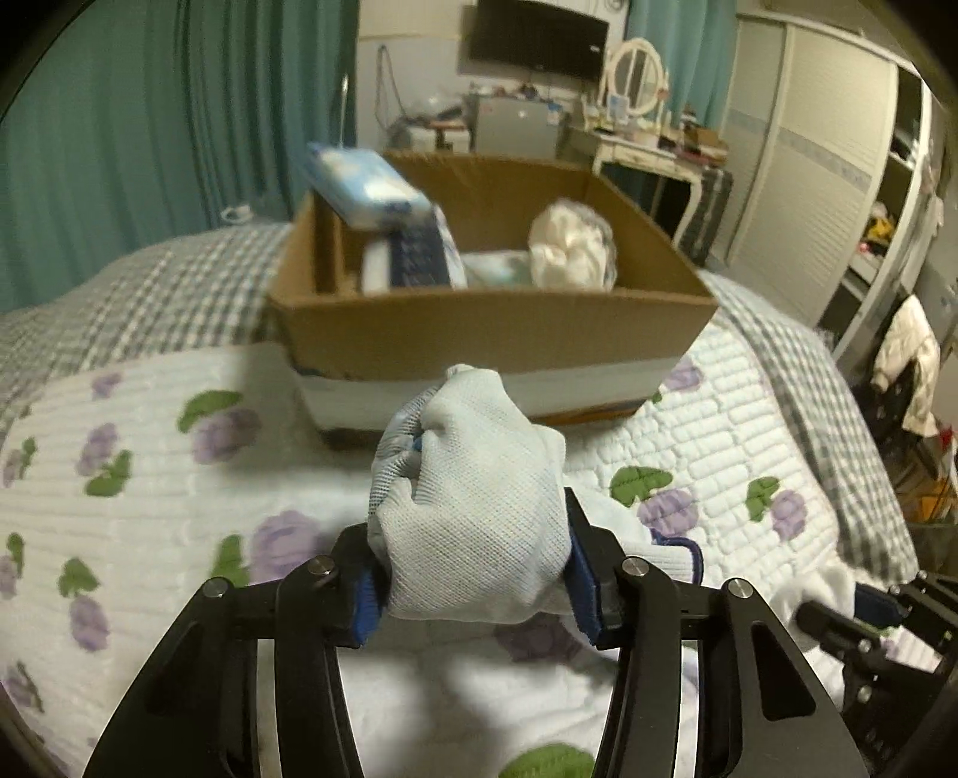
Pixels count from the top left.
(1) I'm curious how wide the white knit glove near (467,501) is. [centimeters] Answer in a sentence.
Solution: In reality, the white knit glove near (467,501) is 4.9 cm wide.
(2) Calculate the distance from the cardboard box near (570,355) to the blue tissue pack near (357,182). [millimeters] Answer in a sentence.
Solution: The Euclidean distance from the cardboard box near (570,355) to the blue tissue pack near (357,182) measures 137 mm.
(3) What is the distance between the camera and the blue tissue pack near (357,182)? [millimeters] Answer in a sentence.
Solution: The range from the camera to the blue tissue pack near (357,182) is 156 mm.
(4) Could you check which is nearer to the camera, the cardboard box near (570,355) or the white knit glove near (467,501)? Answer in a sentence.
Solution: Of the cardboard box near (570,355) and the white knit glove near (467,501), the shallower in depth is the white knit glove.
